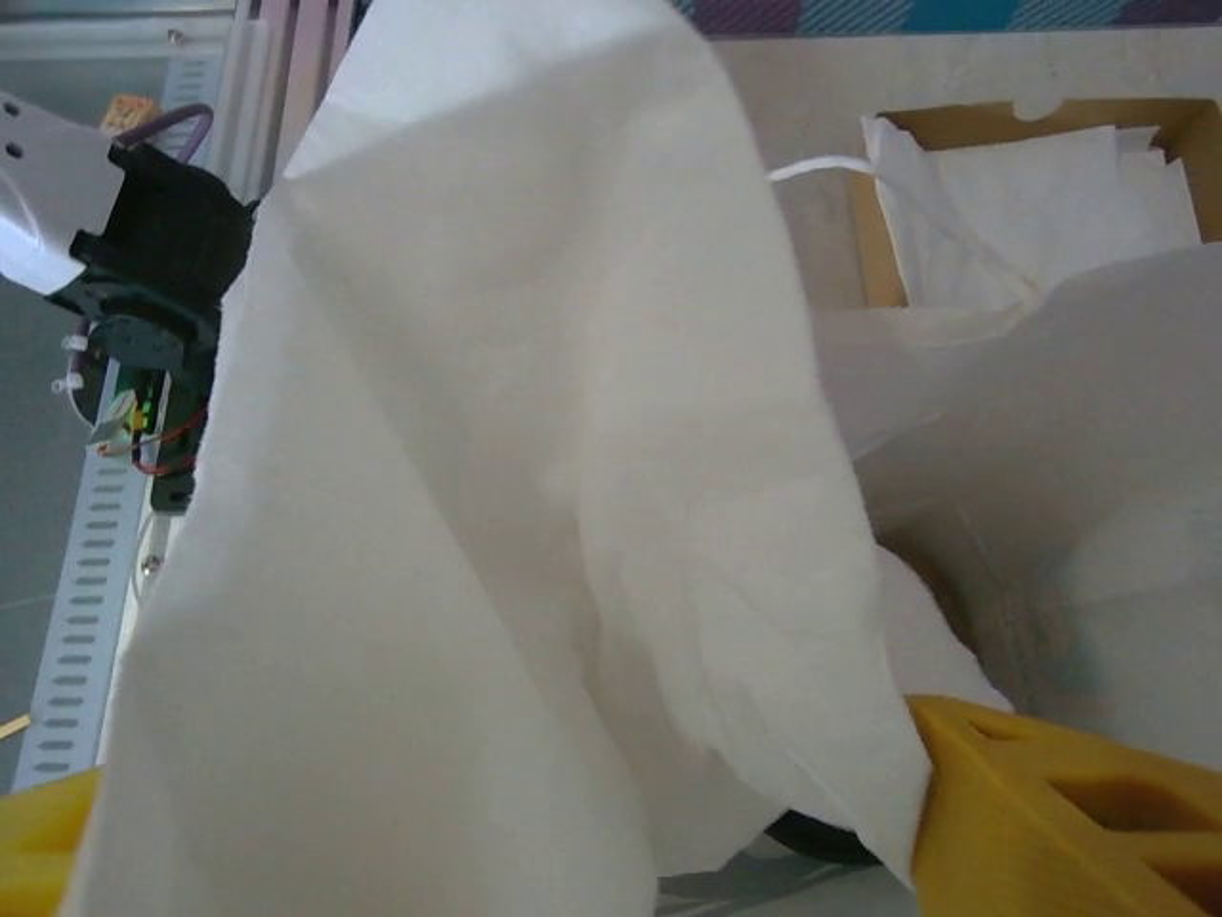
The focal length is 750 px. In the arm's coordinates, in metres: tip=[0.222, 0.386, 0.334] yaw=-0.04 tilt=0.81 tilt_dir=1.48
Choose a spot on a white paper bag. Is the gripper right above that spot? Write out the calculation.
White paper bag: at (506, 631)
Spot straight below the gripper: (611, 743)
Error right in the image ≈ -0.014 m
Error up in the image ≈ 0.013 m
Image right, in the arm's axes = (cos(yaw), sin(yaw)) = (cos(-0.04), sin(-0.04)) = (0.999, -0.040)
Image up, in the arm's axes = (-sin(yaw), cos(yaw)) = (0.040, 0.999)
Move = error right · image right + error up · image up = -0.014 · (0.999, -0.040) + 0.013 · (0.040, 0.999) = (-0.013, 0.014) m
New position = tip + move = (0.222, 0.386) + (-0.013, 0.014) = (0.209, 0.400) m
Length of the move = √((-0.013)² + 0.014²) = 0.019 m
Lined up (within 0.02 m)? 0.019 < 0.02, so yes
